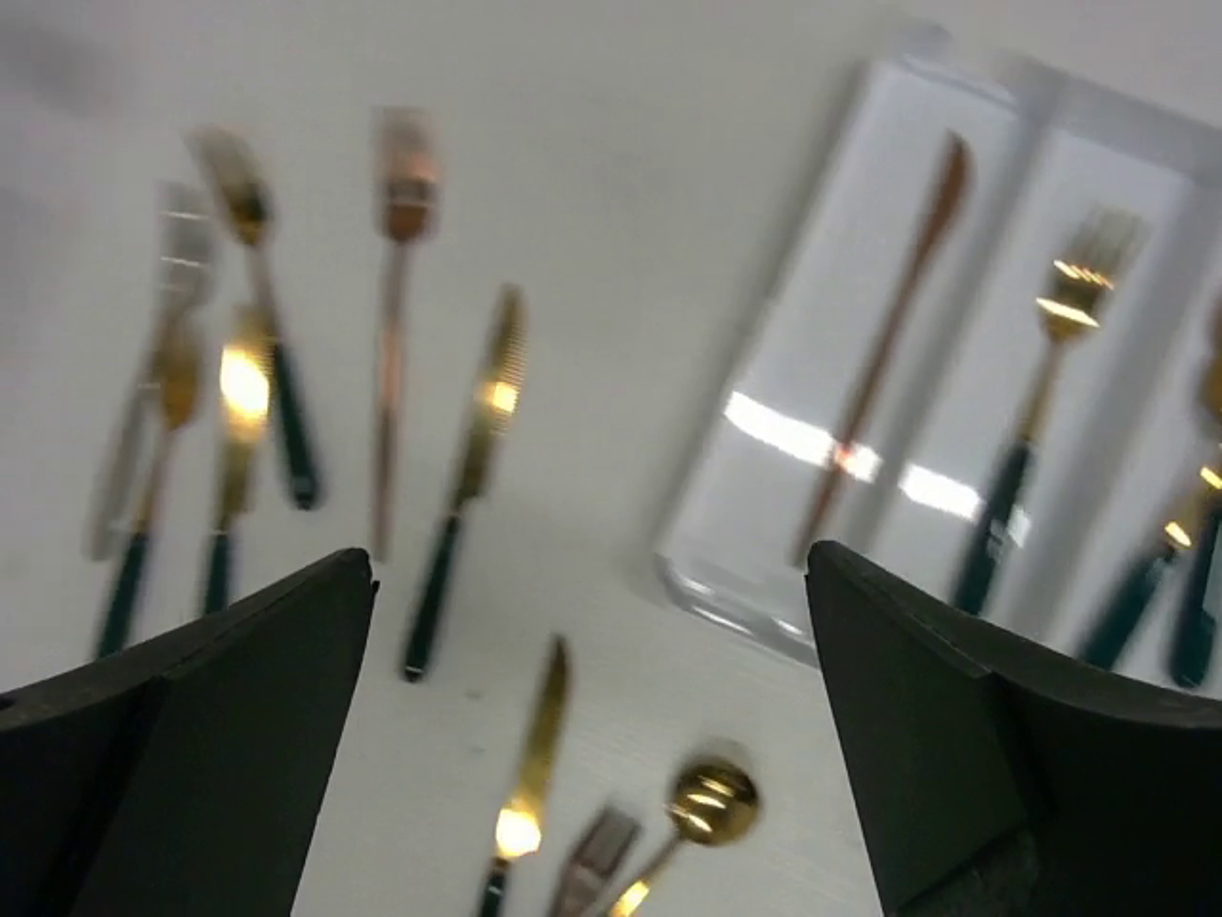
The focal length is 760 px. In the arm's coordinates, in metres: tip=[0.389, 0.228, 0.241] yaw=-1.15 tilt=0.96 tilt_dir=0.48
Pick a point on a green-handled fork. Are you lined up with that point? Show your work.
Green-handled fork: at (1083, 276)
Spot straight below the gripper: (643, 542)
Offset right in the picture ≈ 0.200 m
Offset up in the picture ≈ 0.116 m
Picture right, in the arm's axes = (cos(yaw), sin(yaw)) = (cos(-1.15), sin(-1.15)) = (0.408, -0.913)
Picture up, in the arm's axes = (-sin(yaw), cos(yaw)) = (0.913, 0.408)
Move = offset right × picture right + offset up × picture up = 0.200 × (0.408, -0.913) + 0.116 × (0.913, 0.408) = (0.188, -0.135) m
New position = tip + move = (0.389, 0.228) + (0.188, -0.135) = (0.577, 0.093) m
Length of the move = √(0.188² + (-0.135)²) = 0.231 m
Lined up (within 0.02 m)? 0.231 ≥ 0.02, so no
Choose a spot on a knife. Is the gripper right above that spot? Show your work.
Knife: at (499, 386)
Spot straight below the gripper: (643, 542)
Offset right in the picture ≈ -0.067 m
Offset up in the picture ≈ 0.075 m
Picture right, in the arm's axes = (cos(yaw), sin(yaw)) = (cos(-1.15), sin(-1.15)) = (0.408, -0.913)
Picture up, in the arm's axes = (-sin(yaw), cos(yaw)) = (0.913, 0.408)
Move = offset right × picture right + offset up × picture up = -0.067 × (0.408, -0.913) + 0.075 × (0.913, 0.408) = (0.041, 0.092) m
New position = tip + move = (0.389, 0.228) + (0.041, 0.092) = (0.430, 0.320) m
Length of the move = √(0.041² + 0.092²) = 0.101 m
Lined up (within 0.02 m)? 0.101 ≥ 0.02, so no
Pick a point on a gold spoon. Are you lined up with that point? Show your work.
Gold spoon: at (715, 801)
Spot straight below the gripper: (643, 542)
Offset right in the picture ≈ 0.031 m
Offset up in the picture ≈ -0.120 m
Picture right, in the arm's axes = (cos(yaw), sin(yaw)) = (cos(-1.15), sin(-1.15)) = (0.408, -0.913)
Picture up, in the arm's axes = (-sin(yaw), cos(yaw)) = (0.913, 0.408)
Move = offset right × picture right + offset up × picture up = 0.031 × (0.408, -0.913) + (-0.120) × (0.913, 0.408) = (-0.097, -0.077) m
New position = tip + move = (0.389, 0.228) + (-0.097, -0.077) = (0.292, 0.151) m
Length of the move = √((-0.097)² + (-0.077)²) = 0.124 m
Lined up (within 0.02 m)? 0.124 ≥ 0.02, so no
